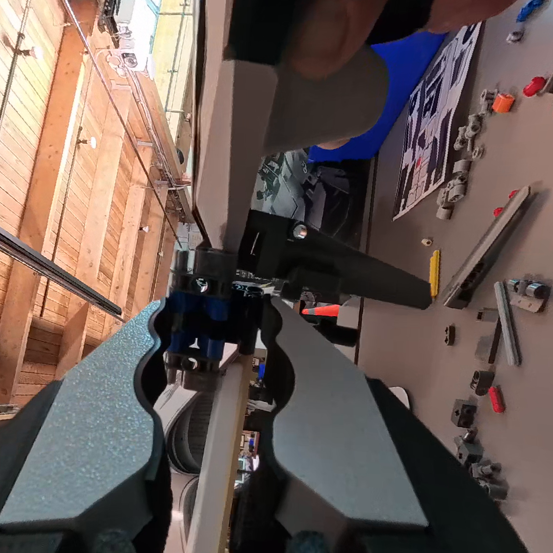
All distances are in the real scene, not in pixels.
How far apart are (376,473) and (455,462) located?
1.6 centimetres

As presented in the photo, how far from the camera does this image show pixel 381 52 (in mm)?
466

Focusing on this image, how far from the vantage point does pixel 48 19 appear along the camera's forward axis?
4058mm

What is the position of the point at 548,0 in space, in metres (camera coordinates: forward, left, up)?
(0.288, -0.154, 0.155)

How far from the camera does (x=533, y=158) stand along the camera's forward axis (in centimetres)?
26.2

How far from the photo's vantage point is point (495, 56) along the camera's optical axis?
339 mm

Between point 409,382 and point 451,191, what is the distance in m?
0.166

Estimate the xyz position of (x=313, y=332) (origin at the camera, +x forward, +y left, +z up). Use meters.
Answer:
(0.112, -0.010, -0.018)

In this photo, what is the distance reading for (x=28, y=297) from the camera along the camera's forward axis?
3385mm

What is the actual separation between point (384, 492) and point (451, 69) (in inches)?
16.73

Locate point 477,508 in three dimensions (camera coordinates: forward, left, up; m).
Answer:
(0.065, -0.034, -0.041)

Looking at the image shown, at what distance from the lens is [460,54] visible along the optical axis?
0.393 metres

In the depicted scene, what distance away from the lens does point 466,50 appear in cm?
38.0

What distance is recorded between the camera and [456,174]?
1.159 feet

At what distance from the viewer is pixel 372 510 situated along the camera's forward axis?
0.061m
